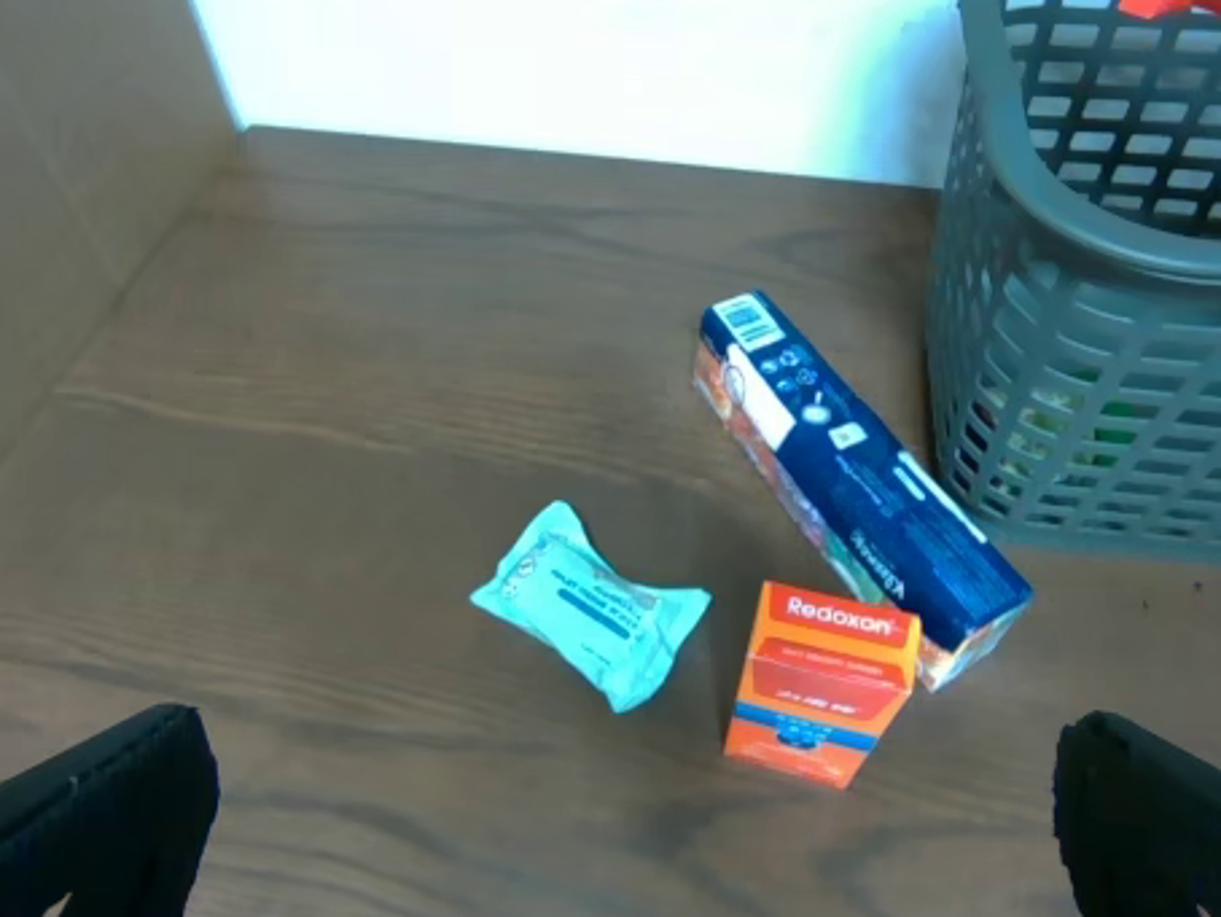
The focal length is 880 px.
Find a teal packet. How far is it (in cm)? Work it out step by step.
Location: (590, 601)
Endpoints: (516, 541), (672, 660)
Apparent size = sqrt((672 - 516)^2 + (660 - 541)^2) = 196 px
Real size: about 11.9 cm
Depth = focal length * real size / apparent size = 880 * 11.9 / 196 = 53.4 cm
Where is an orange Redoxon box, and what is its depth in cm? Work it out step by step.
Location: (824, 676)
Endpoints: (744, 668), (901, 706)
Apparent size = sqrt((901 - 744)^2 + (706 - 668)^2) = 162 px
Real size: about 6.7 cm
Depth = focal length * real size / apparent size = 880 * 6.7 / 162 = 36.4 cm
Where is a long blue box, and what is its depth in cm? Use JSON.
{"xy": [864, 488], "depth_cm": 49.8}
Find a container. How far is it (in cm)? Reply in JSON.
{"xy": [1219, 423], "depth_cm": 42.4}
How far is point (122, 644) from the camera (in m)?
0.528
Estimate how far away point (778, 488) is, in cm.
55.6
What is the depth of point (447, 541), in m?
0.565
